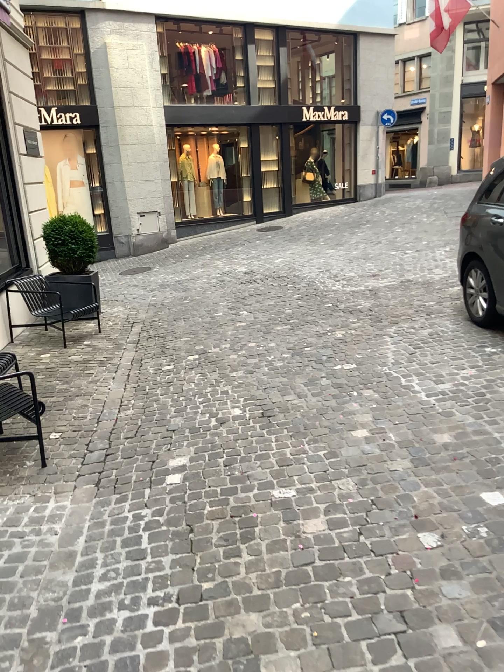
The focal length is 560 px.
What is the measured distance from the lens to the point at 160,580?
2238mm

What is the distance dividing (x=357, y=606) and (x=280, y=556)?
1.32 feet

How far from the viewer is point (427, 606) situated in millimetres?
1939

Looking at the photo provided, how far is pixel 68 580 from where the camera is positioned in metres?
2.30

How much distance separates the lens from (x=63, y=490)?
303cm

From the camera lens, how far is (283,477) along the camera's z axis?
2893mm

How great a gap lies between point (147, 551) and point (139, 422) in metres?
1.49

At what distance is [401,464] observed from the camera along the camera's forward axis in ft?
9.40

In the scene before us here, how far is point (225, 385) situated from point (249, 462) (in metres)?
1.31

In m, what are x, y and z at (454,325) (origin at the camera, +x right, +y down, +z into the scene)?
(1.81, -0.03, 4.98)

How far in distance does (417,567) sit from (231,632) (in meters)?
0.75

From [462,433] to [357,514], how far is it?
0.95m

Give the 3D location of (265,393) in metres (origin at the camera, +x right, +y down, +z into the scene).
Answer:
(0.10, 0.48, 4.09)

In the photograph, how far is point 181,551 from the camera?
2400 mm

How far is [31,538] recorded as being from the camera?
262cm

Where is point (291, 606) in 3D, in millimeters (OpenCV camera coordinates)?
(146, 1000, 2008)

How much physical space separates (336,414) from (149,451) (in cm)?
119

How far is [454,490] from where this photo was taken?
257cm
